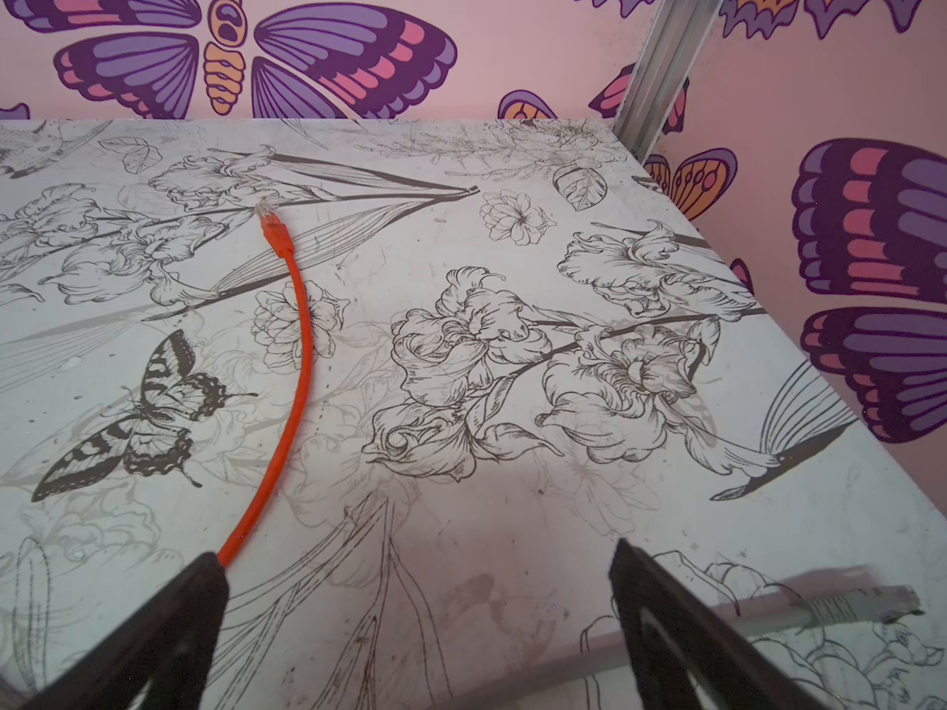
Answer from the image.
Query: What planar nudge makes the fingers point straight at the grey plug located at (x=869, y=606)? Answer in a sentence.
Result: The gripper is lined up with the grey plug located at (x=869, y=606) once it moves 0.177 meters right and 0.068 meters down.
Query: How far should the end effector advance along its axis to be level with the grey plug located at (x=869, y=606)? Answer in a sentence.
Result: In the gripper's forward direction, the gap from the tips to the grey plug located at (x=869, y=606) measures 0.033 meters.
